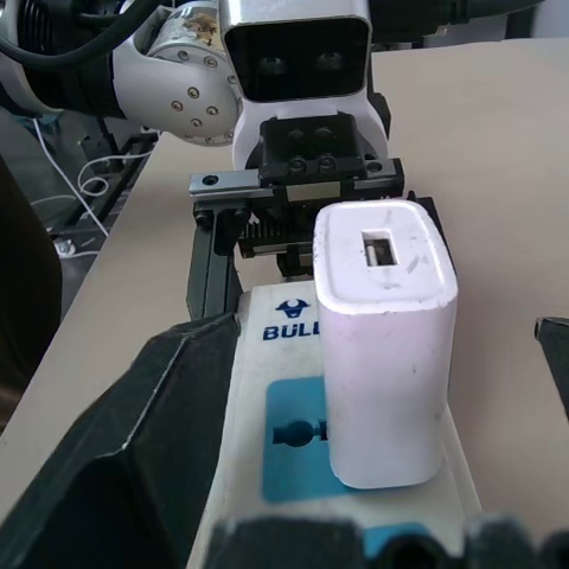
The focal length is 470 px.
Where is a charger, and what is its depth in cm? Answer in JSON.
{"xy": [382, 344], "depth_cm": 8.2}
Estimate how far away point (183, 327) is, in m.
0.09
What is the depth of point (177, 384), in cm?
6.9
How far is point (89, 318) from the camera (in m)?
0.21
